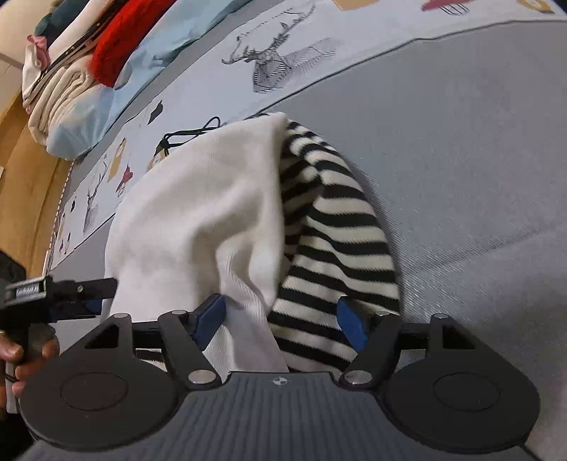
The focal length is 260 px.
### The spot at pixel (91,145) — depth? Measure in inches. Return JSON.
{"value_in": 33.7}

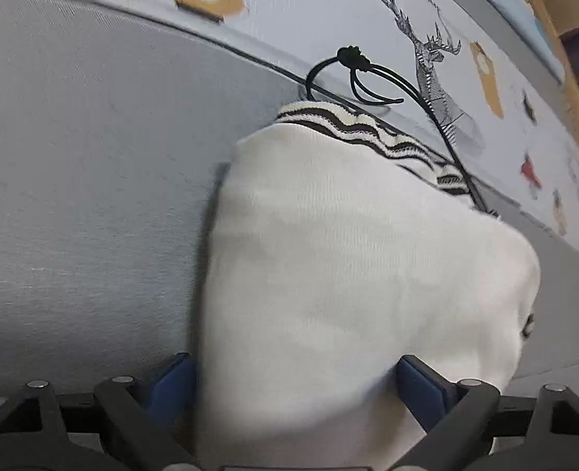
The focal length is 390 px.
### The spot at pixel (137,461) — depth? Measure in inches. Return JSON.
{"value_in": 2.4}

